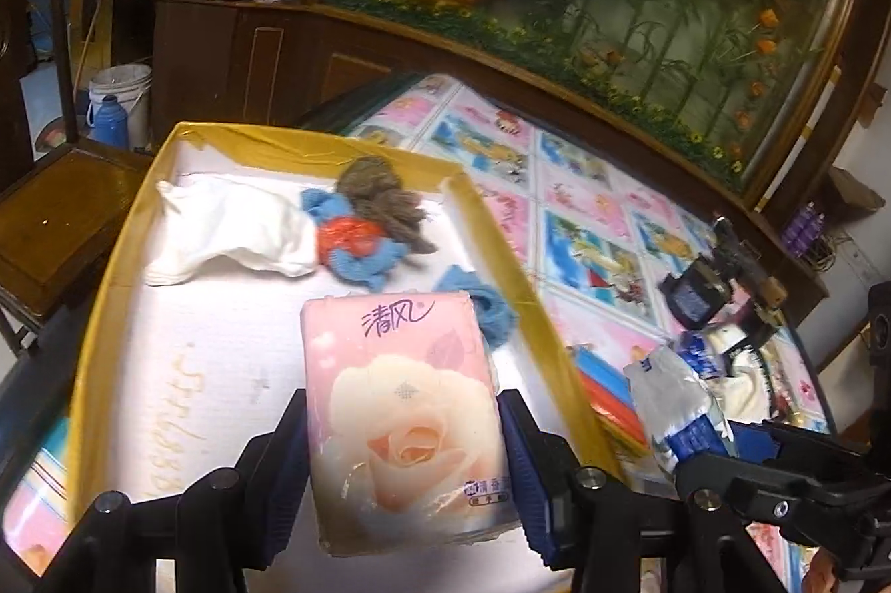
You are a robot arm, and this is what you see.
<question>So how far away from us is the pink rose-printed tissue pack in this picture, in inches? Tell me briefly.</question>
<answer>Estimated at 4.0 inches.</answer>
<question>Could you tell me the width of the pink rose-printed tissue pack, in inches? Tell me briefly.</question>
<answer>roughly 2.0 inches</answer>
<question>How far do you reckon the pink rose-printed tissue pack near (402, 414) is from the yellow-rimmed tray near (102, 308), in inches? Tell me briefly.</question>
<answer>About 5.3 inches apart.</answer>
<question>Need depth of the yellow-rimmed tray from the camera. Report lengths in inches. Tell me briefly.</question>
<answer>Estimated at 5.4 inches.</answer>
